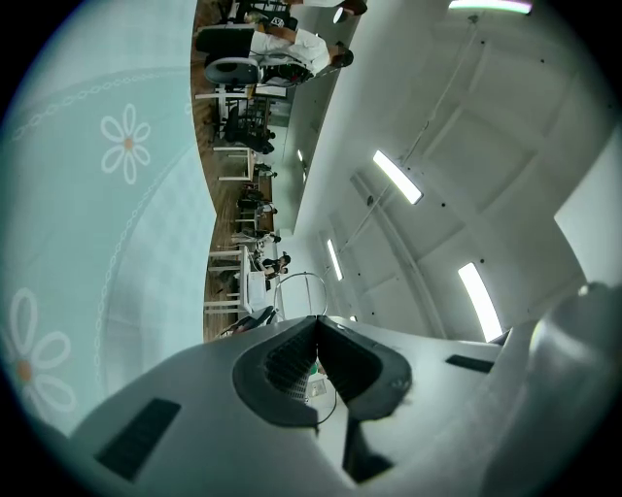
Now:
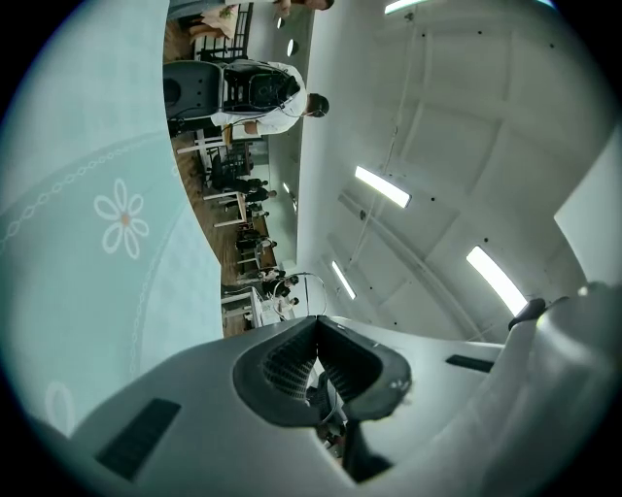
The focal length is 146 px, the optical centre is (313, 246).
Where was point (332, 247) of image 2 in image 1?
[332, 225]
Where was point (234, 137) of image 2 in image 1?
[258, 91]
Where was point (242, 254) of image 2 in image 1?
[241, 213]
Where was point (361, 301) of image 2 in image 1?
[346, 284]
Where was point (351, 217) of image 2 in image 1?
[358, 201]
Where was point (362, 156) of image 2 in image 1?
[384, 143]
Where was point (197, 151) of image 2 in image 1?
[216, 99]
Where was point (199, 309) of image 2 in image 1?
[186, 250]
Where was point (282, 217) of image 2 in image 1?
[289, 184]
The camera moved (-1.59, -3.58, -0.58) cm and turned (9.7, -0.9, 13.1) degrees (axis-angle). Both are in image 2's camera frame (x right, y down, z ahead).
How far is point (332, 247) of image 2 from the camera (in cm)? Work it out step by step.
Same point in image 1: (332, 225)
Lens distortion: small
Corrected for the turn = (332, 225) rotated by (-9.7, 0.9, -13.1) degrees = (332, 246)
Disparity in y = 246 - 247 = -1 px, too small to triangulate
Estimated depth: about 540.1 cm
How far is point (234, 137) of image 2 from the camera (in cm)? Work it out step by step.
Same point in image 1: (258, 91)
Lens distortion: too large to triangulate
Estimated depth: about 156.5 cm
